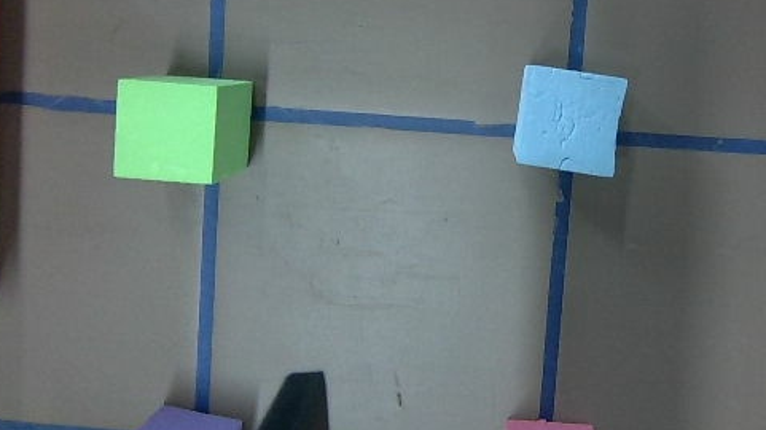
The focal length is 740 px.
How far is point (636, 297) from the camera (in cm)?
50.3
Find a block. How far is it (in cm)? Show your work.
Pixel: (569, 112)
Edges: (517, 113), (617, 128)
Apparent span = √((617 - 517)² + (128 - 113)²) = 101 px
Actual span ≈ 5.9 cm
Depth = focal length · actual span / apparent span = 740 · 5.9 / 101 = 43.2 cm
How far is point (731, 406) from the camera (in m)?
0.51
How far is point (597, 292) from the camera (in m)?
0.50
